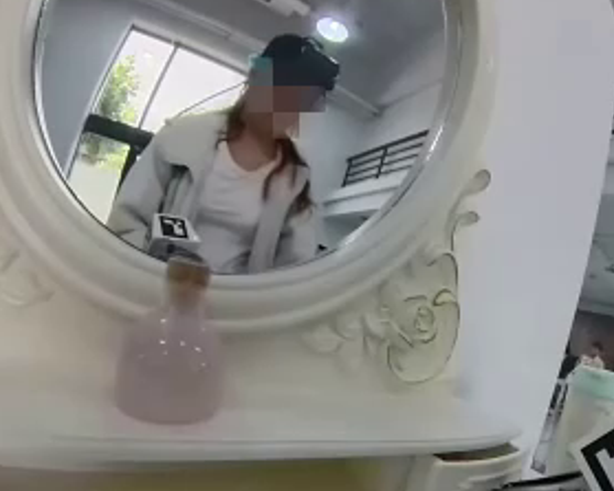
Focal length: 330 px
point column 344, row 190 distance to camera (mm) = 381
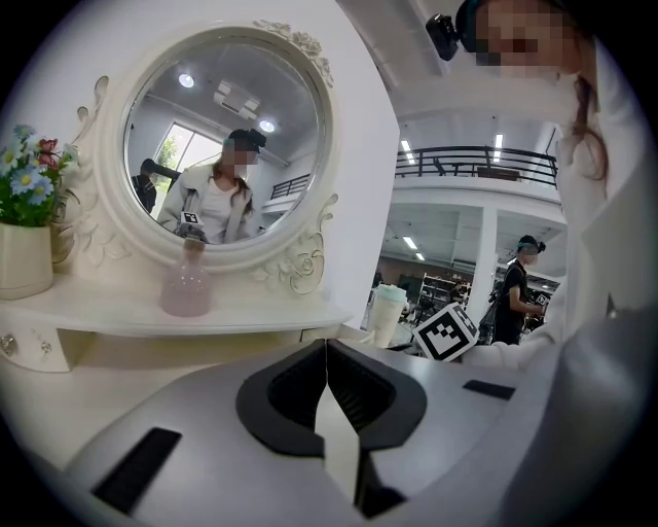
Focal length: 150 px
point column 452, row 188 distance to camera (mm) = 1903
